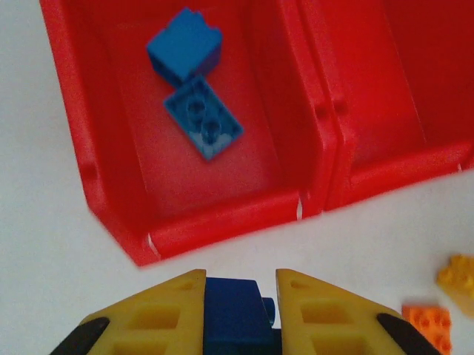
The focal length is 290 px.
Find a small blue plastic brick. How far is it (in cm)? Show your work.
Pixel: (185, 51)
Opposite edges: (161, 75), (209, 27)
Size in pixels = sqrt((209 - 161)^2 + (75 - 27)^2) = 68 px
Actual size ≈ 4.5 cm
Distance from the camera = focal length * actual size / size in pixels = 290 * 4.5 / 68 = 19.2 cm
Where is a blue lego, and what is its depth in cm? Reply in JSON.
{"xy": [238, 327], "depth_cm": 6.8}
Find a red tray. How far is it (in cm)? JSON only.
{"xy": [331, 123], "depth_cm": 14.5}
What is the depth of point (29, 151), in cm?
20.1
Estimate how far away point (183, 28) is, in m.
0.184
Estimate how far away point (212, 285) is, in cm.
8.1
